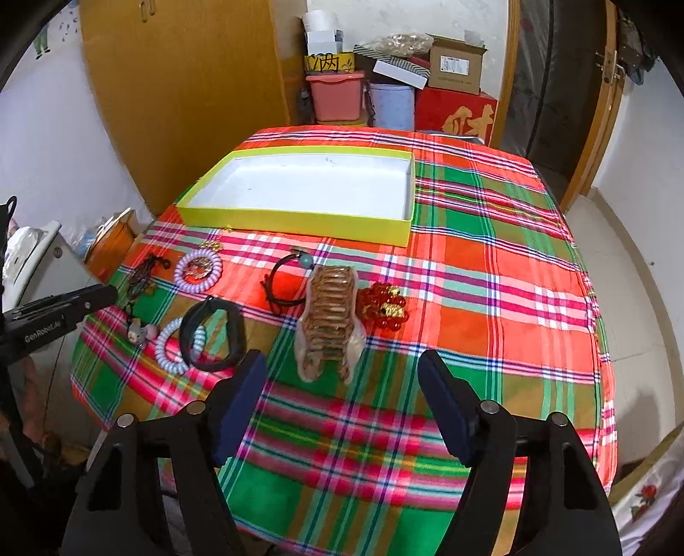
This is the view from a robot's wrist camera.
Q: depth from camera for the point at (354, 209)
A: about 28.7 cm
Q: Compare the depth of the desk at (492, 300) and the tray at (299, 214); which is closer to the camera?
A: the desk
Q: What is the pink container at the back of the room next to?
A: It is next to a light blue container.
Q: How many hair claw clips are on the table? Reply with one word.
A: One
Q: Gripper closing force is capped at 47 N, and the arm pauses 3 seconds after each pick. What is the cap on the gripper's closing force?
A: 47 N
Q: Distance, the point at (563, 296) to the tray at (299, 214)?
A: about 28.5 cm
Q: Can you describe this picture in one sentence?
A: Black robot grippers reach over a table with a plaid cloth, which holds a hair claw clip, several hair ties and bands, and an open box with a yellow-green rim.
